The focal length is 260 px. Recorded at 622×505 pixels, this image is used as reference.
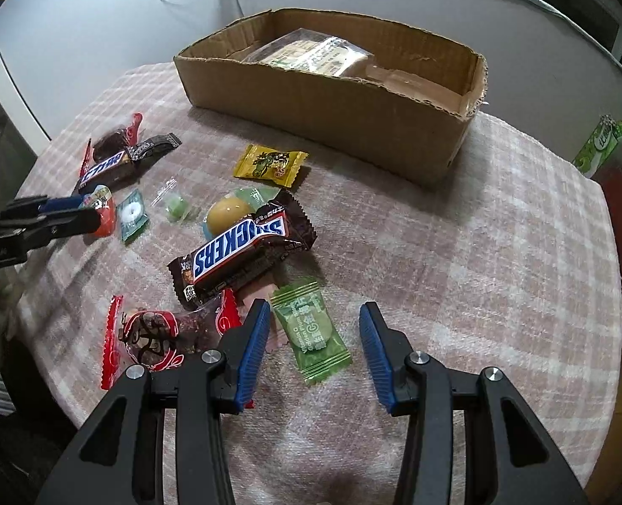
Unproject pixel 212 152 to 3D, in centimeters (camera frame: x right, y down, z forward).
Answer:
(-8.0, -8.0, 18.9)

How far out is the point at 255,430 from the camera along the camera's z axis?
0.339 ft

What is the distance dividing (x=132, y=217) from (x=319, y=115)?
151mm

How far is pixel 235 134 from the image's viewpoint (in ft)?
0.645

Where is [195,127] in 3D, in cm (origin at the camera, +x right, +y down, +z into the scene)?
(-10.8, -11.5, 20.6)

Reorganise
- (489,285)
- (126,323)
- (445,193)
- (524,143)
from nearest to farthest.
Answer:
(126,323)
(489,285)
(445,193)
(524,143)

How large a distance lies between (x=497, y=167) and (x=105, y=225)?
0.317m

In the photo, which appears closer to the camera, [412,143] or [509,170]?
[412,143]

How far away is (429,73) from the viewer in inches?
8.23

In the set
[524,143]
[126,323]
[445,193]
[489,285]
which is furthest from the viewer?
[524,143]

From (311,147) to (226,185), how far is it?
0.224ft

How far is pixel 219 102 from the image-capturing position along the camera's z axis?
19.6 centimetres

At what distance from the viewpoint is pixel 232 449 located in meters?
0.098

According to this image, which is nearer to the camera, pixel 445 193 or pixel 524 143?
pixel 445 193

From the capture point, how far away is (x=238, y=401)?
65 millimetres

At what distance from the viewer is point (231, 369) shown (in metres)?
0.074

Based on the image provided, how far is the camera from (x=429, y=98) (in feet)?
0.661

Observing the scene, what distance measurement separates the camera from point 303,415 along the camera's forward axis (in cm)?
10.6

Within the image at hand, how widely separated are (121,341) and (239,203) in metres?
0.100

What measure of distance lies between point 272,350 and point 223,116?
206 millimetres

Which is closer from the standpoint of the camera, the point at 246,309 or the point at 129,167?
the point at 246,309

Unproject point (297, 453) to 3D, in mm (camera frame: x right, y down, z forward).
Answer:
(-6, 97, 98)

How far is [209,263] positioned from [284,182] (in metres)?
0.074
